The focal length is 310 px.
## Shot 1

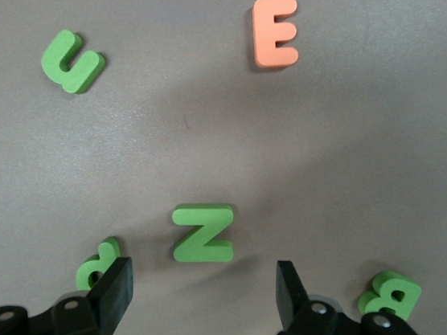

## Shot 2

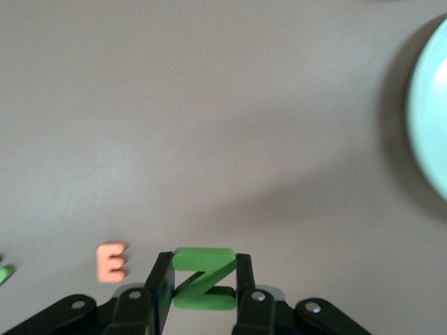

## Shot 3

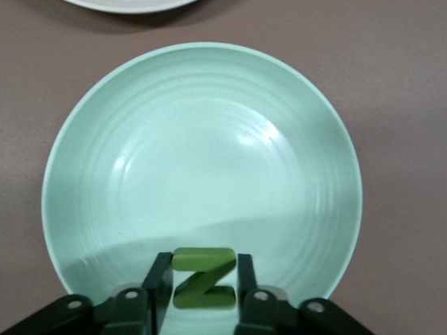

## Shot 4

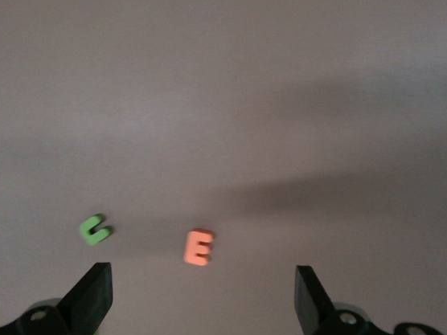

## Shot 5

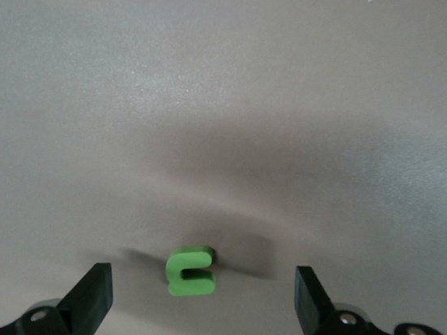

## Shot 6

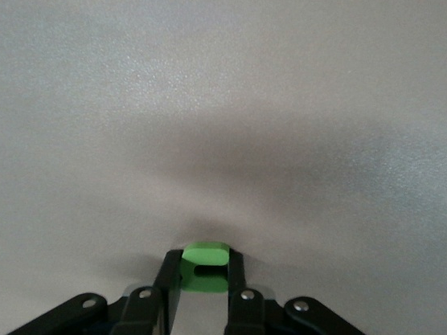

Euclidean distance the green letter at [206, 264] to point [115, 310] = 4.8 cm.
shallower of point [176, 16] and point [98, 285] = Point [176, 16].
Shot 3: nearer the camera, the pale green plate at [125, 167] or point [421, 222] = The pale green plate at [125, 167].
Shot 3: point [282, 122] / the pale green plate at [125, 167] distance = 10.9 cm.
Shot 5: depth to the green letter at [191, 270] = 16.7 cm.
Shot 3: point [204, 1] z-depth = 21.1 cm.
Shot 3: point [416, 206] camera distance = 24.0 cm.
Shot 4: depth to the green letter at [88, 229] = 29.6 cm.
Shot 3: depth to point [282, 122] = 21.2 cm.
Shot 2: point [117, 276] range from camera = 26.0 cm.
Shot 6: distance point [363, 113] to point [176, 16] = 9.7 cm.
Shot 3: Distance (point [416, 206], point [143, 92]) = 22.0 cm.
